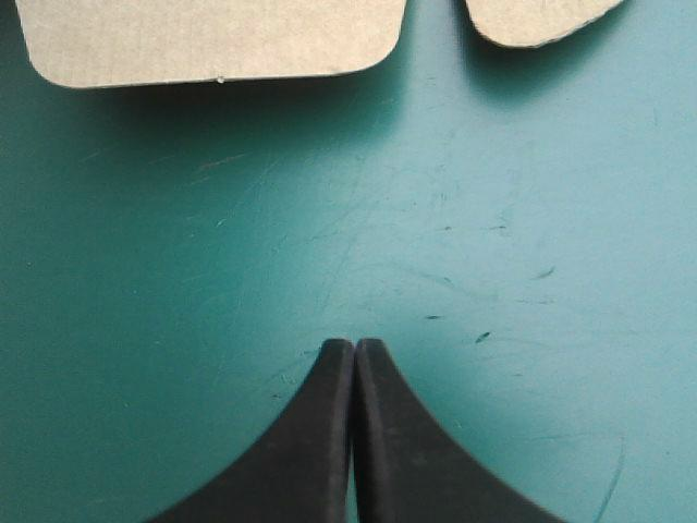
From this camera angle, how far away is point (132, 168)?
0.23 metres

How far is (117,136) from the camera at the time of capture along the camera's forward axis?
0.756ft

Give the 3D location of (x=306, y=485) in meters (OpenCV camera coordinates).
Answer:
(-0.005, 0.031, 0.067)

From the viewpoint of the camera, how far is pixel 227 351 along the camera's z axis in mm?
205

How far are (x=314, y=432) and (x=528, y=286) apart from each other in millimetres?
135

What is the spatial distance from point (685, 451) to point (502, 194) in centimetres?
10.5

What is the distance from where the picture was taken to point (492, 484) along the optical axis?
68 mm

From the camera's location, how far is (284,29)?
0.19m

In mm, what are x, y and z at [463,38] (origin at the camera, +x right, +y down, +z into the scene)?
(47, -80, 219)

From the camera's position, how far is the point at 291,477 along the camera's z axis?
6.8cm

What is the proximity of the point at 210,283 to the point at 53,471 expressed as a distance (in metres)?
0.09

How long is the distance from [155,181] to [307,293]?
8.0 centimetres

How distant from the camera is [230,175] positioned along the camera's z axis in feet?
0.72

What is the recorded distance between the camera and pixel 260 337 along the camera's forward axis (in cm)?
20.5

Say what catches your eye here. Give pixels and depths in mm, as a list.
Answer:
- bare teal-green cover [490,218]: 203 mm
